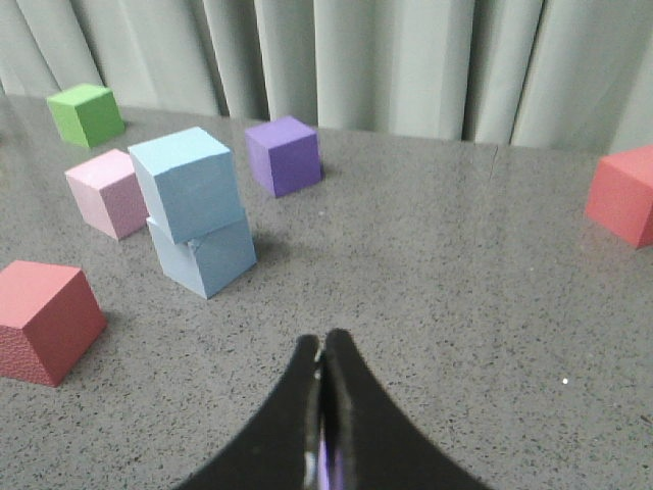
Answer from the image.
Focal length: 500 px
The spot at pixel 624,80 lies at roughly 564 millimeters from the camera.
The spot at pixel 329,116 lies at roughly 685 millimeters from the camera.
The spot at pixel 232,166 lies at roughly 385 millimeters from the camera.
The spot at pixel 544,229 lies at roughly 472 millimeters from the camera.
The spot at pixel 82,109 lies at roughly 658 millimeters from the camera.
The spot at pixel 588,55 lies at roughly 544 millimeters from the camera.
